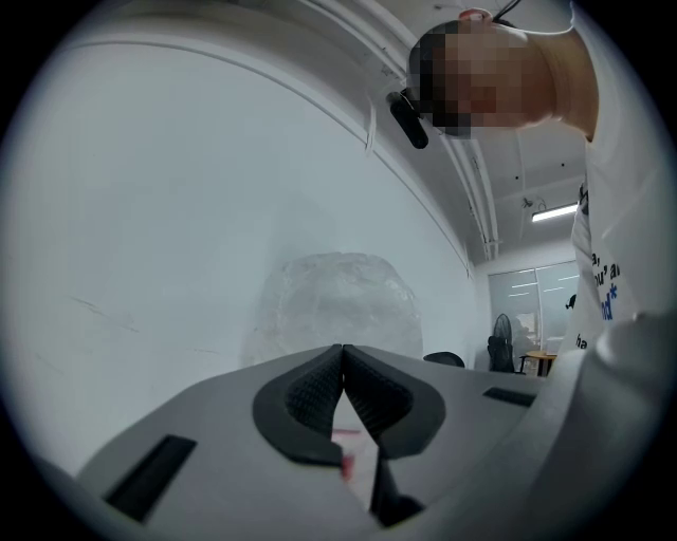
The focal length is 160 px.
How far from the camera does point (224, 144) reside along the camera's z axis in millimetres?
295

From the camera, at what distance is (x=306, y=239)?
0.416 meters

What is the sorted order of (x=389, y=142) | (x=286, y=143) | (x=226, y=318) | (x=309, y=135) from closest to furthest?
(x=226, y=318), (x=286, y=143), (x=309, y=135), (x=389, y=142)

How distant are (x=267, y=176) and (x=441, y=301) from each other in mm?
1259

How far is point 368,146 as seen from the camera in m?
0.710

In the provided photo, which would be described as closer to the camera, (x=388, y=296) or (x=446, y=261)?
(x=388, y=296)

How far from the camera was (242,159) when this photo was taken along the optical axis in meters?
0.327

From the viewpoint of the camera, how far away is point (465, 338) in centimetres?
156.5

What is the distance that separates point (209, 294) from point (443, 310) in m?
1.337

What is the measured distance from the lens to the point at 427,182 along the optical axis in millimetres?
1413

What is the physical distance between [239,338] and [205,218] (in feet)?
0.850

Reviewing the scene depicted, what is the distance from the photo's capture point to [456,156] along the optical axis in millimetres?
1097

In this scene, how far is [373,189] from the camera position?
68.2 centimetres

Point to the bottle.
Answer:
[334,306]

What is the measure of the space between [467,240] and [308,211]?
352.9 cm

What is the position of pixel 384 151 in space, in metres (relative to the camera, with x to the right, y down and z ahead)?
(0.275, -0.723, 0.841)

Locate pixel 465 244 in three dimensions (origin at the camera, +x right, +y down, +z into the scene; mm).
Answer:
(2361, -437, 2525)

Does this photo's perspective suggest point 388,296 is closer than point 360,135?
Yes
